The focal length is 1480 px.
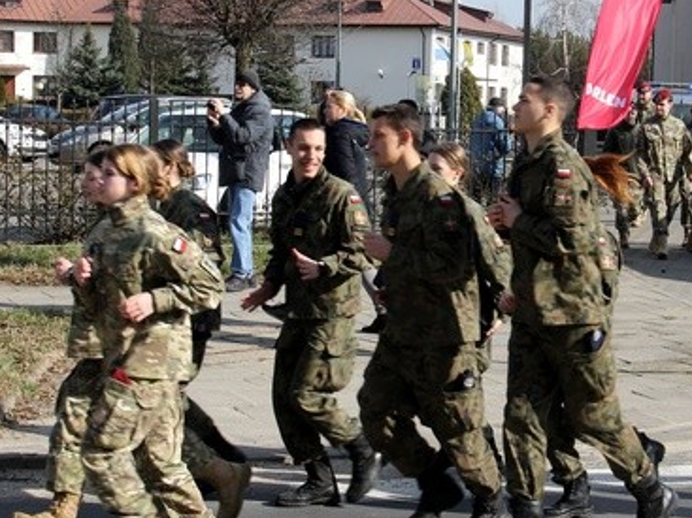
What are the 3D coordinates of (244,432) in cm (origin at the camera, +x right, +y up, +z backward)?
(-57, -98, -839)

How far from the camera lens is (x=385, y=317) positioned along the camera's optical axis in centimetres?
625

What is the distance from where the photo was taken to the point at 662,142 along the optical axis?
1577 cm

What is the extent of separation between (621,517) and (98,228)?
2.82 meters

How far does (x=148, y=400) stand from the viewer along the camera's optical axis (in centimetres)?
548

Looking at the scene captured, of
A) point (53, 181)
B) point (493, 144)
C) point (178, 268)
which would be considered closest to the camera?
point (178, 268)

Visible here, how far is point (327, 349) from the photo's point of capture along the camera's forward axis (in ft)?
22.2

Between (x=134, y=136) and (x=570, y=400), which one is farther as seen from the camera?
(x=134, y=136)

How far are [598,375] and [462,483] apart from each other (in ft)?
3.45

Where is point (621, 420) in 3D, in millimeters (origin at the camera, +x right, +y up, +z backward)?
(1098, -646, -5904)

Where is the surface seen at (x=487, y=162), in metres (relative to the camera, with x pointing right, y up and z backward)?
(1.78, 1.21, -18.52)

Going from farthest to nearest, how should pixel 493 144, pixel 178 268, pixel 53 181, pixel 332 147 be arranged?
pixel 493 144, pixel 53 181, pixel 332 147, pixel 178 268

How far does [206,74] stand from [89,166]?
4466 centimetres

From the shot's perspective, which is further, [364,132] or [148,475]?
[364,132]

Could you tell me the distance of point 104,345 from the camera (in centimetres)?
568

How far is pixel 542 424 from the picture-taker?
5878 millimetres

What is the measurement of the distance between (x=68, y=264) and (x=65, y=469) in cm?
96

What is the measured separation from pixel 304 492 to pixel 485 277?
5.22ft

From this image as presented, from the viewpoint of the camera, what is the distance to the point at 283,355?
6905 mm

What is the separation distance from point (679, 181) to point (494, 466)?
10.5 meters

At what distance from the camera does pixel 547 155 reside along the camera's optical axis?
18.9ft

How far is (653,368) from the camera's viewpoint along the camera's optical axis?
1029cm

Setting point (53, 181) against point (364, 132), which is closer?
point (364, 132)
